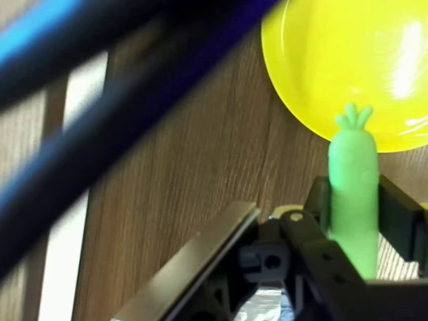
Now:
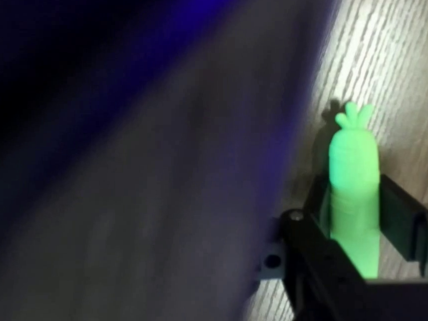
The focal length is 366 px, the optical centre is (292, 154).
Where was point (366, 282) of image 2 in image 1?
on the gripper
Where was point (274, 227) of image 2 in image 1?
on the gripper
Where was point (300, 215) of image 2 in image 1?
on the gripper
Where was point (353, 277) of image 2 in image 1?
on the gripper
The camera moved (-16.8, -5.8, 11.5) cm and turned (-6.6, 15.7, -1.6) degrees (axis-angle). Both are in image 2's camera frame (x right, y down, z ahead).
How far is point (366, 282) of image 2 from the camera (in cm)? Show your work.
In image 1: it moves with the camera, so can't triangulate
Depth ≈ 8.8 cm
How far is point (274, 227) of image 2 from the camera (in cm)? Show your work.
In image 1: it moves with the camera, so can't triangulate
Depth ≈ 12.2 cm
